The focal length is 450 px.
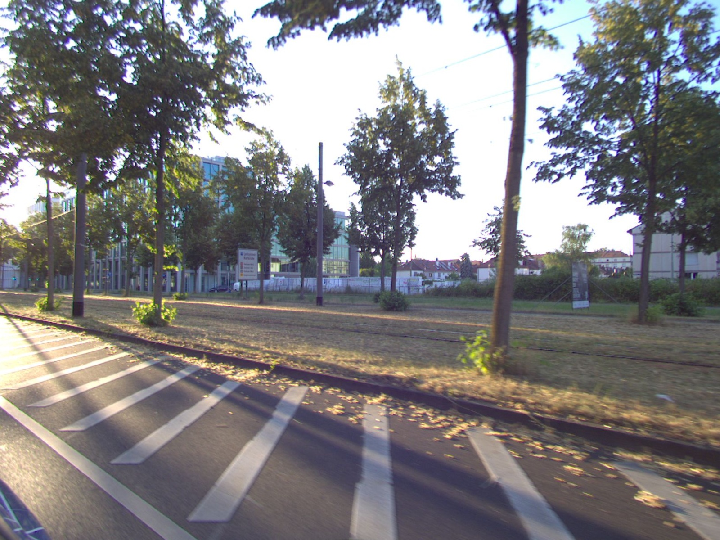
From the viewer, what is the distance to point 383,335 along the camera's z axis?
1121 cm

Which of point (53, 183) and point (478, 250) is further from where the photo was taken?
point (478, 250)

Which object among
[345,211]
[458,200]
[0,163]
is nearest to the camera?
[0,163]

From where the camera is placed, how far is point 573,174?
15466mm

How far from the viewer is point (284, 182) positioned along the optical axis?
92.9ft

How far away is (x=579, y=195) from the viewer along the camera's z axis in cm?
1518

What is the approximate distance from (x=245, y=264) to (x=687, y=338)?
127 ft

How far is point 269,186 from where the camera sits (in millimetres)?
26427

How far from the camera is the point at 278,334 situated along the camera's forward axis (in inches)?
444

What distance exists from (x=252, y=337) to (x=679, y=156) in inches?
599

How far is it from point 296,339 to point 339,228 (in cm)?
3452

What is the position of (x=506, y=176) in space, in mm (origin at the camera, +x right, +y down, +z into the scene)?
(1966, -1217, 6056)

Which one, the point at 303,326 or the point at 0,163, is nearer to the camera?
the point at 303,326

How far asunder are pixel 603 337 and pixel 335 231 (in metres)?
35.1

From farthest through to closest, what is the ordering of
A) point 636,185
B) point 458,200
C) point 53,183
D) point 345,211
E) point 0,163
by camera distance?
point 345,211 > point 458,200 > point 53,183 > point 0,163 > point 636,185

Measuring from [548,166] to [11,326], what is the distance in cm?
1895

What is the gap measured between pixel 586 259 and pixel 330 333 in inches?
2914

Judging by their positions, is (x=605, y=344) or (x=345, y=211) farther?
(x=345, y=211)

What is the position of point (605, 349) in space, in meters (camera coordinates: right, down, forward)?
(4.63, 1.46, 8.55)

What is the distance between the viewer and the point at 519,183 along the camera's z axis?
19.6 feet

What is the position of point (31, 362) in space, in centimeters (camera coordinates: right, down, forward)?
(-604, 165, 816)

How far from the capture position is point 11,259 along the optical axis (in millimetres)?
73308

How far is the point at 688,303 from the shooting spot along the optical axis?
23227mm
